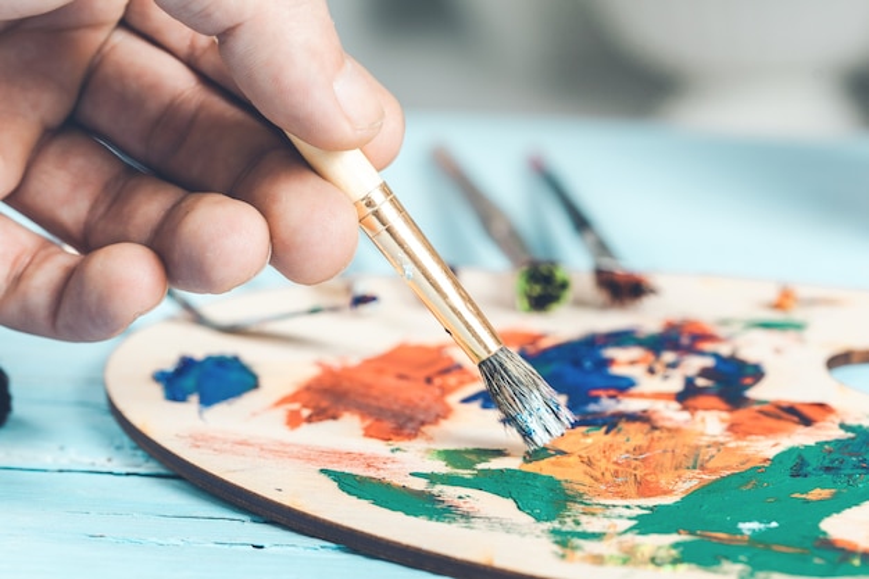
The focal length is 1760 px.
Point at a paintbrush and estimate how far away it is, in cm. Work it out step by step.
Position in the image: (444, 296)
Edge pixels: (292, 135), (555, 435)
Apparent size = √((555 − 292)² + (435 − 135)²) = 399 px
Physical size ≈ 8.5 cm
Depth = focal length × physical size ÷ apparent size = 1760 × 8.5 ÷ 399 = 37.5 cm
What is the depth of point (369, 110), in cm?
36.4
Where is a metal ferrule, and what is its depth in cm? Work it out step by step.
Position in the image: (425, 272)
Edge pixels: (365, 195), (490, 354)
Apparent size = √((490 − 365)² + (354 − 195)²) = 202 px
Physical size ≈ 4.3 cm
Depth = focal length × physical size ÷ apparent size = 1760 × 4.3 ÷ 202 = 37.5 cm
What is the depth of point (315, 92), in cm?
35.8
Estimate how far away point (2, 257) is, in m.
0.381
